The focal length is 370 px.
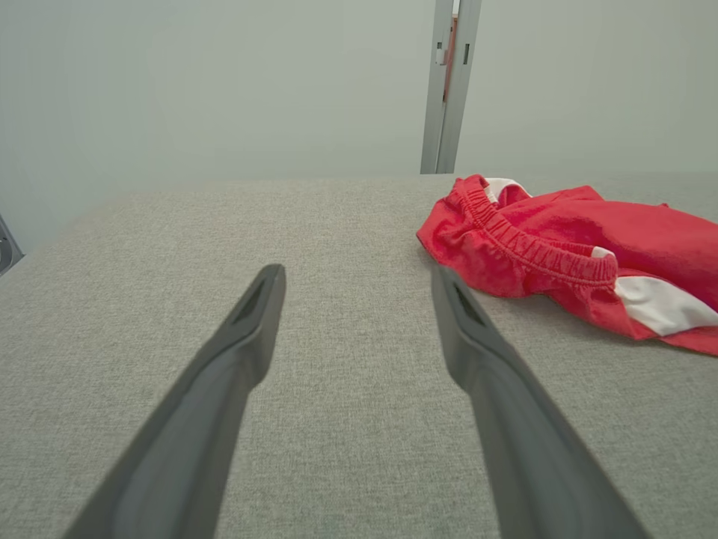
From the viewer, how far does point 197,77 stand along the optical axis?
25.97 inches

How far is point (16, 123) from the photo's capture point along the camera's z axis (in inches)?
26.73

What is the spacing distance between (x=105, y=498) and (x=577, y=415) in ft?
0.735

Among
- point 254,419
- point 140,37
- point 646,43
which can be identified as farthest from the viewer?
point 646,43

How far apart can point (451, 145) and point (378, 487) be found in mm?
726

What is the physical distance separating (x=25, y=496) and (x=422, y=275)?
27.0cm

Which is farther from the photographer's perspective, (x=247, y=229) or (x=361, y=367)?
(x=247, y=229)

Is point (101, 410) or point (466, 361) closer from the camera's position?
point (466, 361)

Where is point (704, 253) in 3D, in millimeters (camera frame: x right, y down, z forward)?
(212, -10, 221)

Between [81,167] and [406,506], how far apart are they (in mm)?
904

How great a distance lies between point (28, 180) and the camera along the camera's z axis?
0.751 metres

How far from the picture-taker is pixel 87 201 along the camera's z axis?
2.580 ft

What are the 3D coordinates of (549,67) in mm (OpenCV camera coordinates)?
(370, -394, 693)

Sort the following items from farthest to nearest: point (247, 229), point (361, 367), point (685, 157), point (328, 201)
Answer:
point (685, 157) → point (328, 201) → point (247, 229) → point (361, 367)

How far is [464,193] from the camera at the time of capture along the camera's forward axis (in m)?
0.278

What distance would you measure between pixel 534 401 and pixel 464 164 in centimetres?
79.7

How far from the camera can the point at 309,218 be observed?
0.369m

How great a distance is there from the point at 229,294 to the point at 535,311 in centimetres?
22.3

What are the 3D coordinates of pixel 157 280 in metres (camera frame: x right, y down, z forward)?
(-0.165, 0.008, 0.293)

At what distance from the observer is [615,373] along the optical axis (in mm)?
223

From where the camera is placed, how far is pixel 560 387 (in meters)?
0.216

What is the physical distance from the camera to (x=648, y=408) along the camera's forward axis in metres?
0.207

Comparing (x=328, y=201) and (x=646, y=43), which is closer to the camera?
(x=328, y=201)
